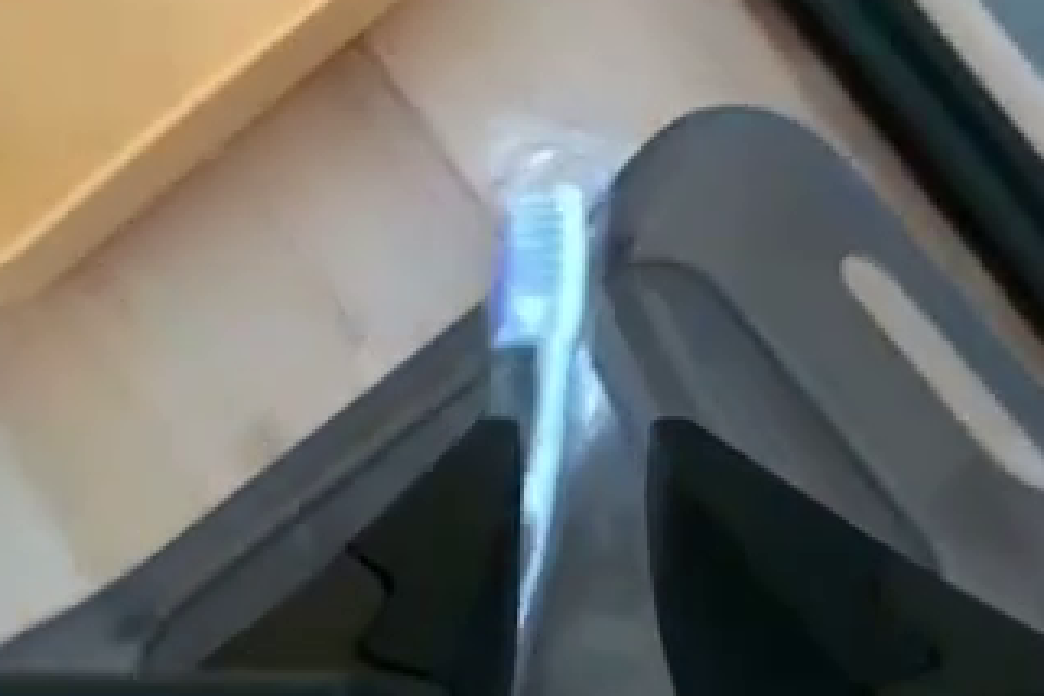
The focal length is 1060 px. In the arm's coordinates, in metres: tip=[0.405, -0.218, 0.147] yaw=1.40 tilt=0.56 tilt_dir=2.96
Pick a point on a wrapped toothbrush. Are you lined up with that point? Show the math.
Wrapped toothbrush: at (538, 343)
Going straight down, the gripper lands at: (522, 479)
Error right in the image ≈ 0.000 m
Error up in the image ≈ 0.025 m
Image right, in the arm's axes = (cos(yaw), sin(yaw)) = (cos(1.40), sin(1.40)) = (0.170, 0.985)
Image up, in the arm's axes = (-sin(yaw), cos(yaw)) = (-0.985, 0.170)
Move = error right · image right + error up · image up = 0.000 · (0.170, 0.985) + 0.025 · (-0.985, 0.170) = (-0.025, 0.004) m
New position = tip + move = (0.405, -0.218) + (-0.025, 0.004) = (0.380, -0.214) m
Distance to move = √((-0.025)² + 0.004²) = 0.025 m
Lined up (within 0.02 m)? 0.025 ≥ 0.02, so no
